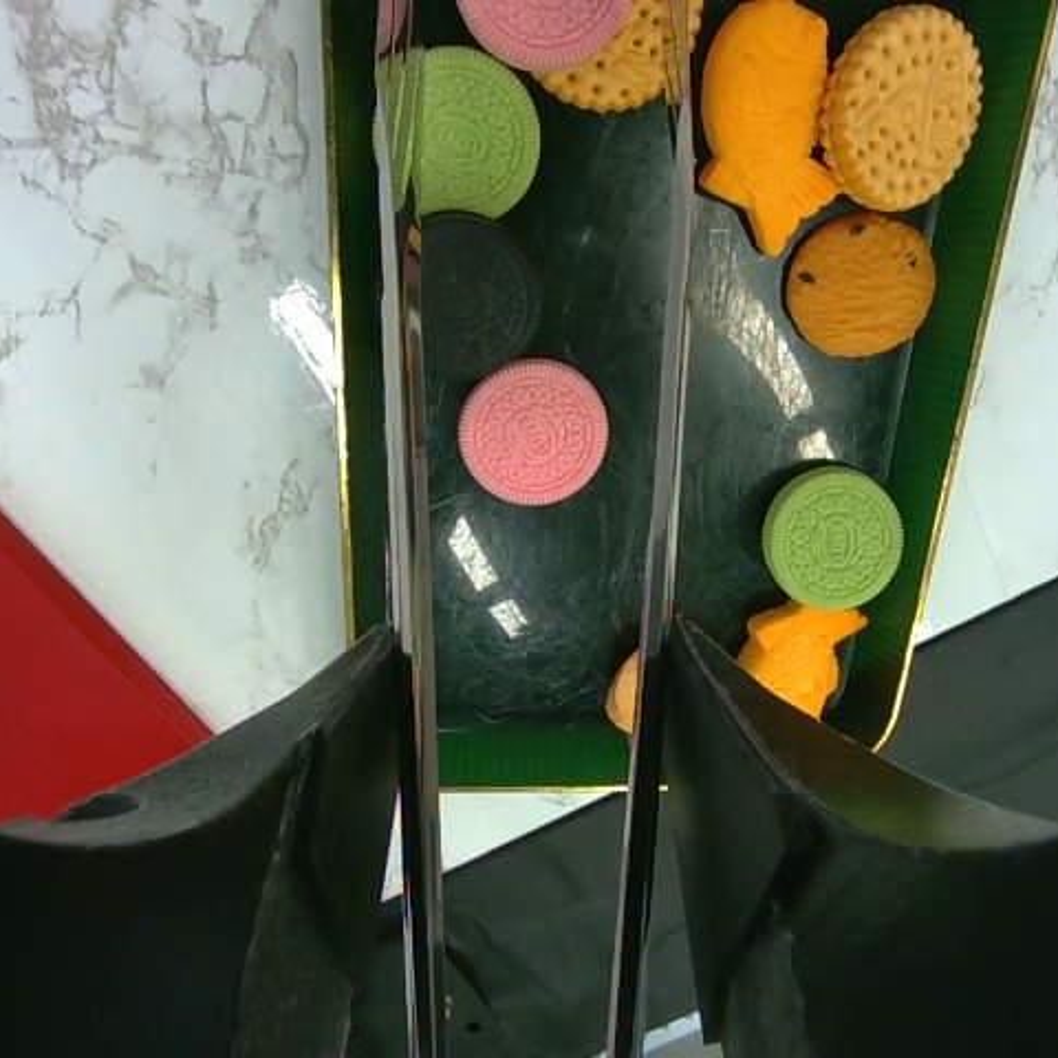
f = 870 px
**Question:** Looking from the camera, on which side of the green cookie at column 832, row 534 would you fail to find the pink cookie at column 534, row 428, left or right?
A. right B. left
**Answer:** A

**Question:** If the items were listed from top to bottom as they appear in the image, would the orange cookie at column 902, row 104 come before the green cookie at column 832, row 534?
A. yes B. no
**Answer:** A

**Question:** Should the camera pan right to bring the orange cookie at column 902, row 104 to the centre of the shot?
A. no B. yes
**Answer:** B

**Question:** Working leftmost-first in the camera view, which should be grasped before the other, the pink cookie at column 534, row 428 or the orange cookie at column 902, row 104?
A. the orange cookie B. the pink cookie
**Answer:** B

**Question:** Which of the orange cookie at column 902, row 104 or the pink cookie at column 534, row 428 would a wiper moving downward from the image's top border reach sooner?
A. the pink cookie B. the orange cookie
**Answer:** B

